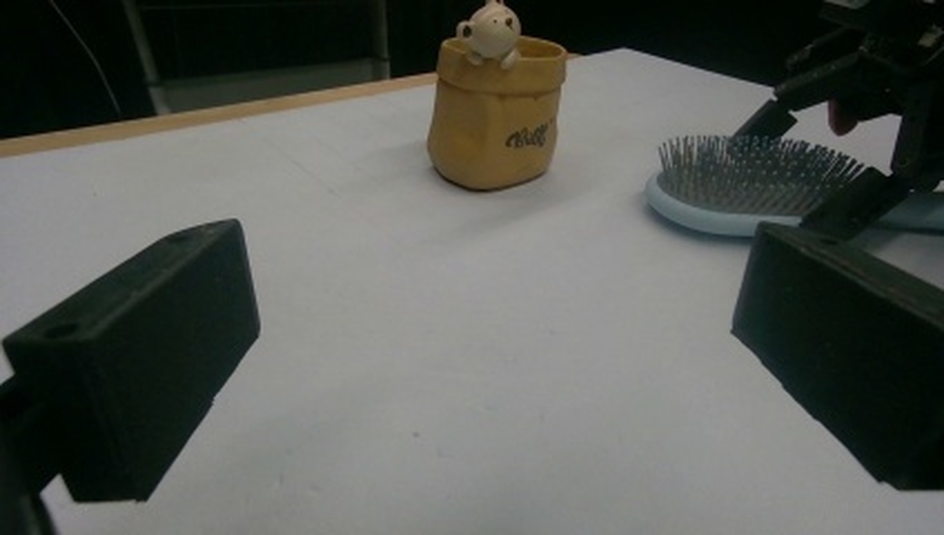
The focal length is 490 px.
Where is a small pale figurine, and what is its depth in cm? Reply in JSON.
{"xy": [490, 32], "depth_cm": 24.1}
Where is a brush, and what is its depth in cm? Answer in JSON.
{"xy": [733, 183], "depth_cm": 27.3}
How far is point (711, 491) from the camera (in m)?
0.147
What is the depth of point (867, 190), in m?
0.230
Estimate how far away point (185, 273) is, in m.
0.069
